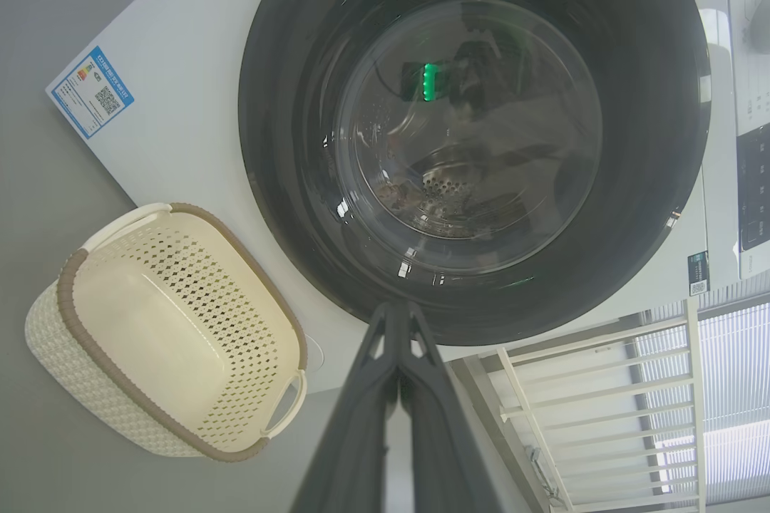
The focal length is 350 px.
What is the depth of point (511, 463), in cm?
158.3
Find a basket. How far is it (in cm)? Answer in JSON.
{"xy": [165, 333], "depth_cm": 47.3}
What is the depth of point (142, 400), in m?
0.287
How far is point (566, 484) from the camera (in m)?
1.724
